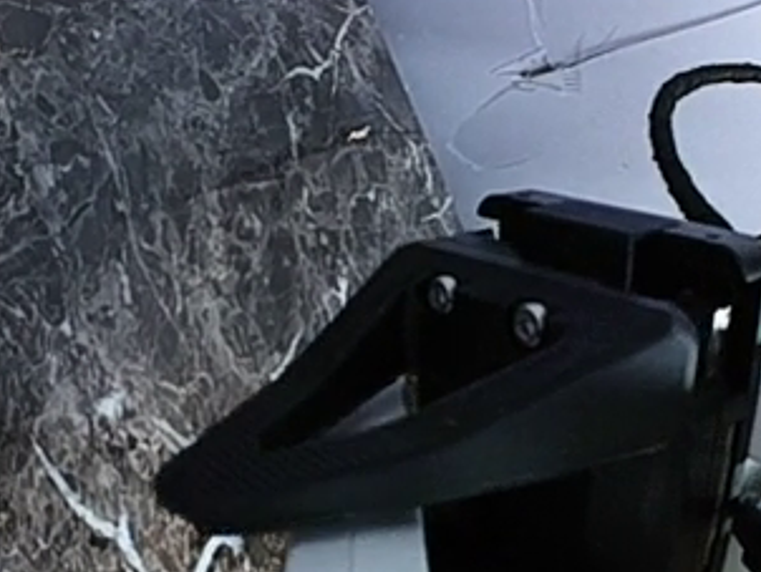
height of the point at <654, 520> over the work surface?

It's 17.5cm up.

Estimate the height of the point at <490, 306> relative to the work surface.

Its height is 15.8cm.

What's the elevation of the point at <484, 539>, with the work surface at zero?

It's 13.6cm up.

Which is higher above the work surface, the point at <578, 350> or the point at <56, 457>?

It's the point at <578, 350>.

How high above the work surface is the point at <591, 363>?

Its height is 17.4cm.

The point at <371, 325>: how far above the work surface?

Its height is 13.8cm.

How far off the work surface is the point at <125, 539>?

It's 0.0cm up.

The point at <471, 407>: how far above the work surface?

Its height is 15.8cm.

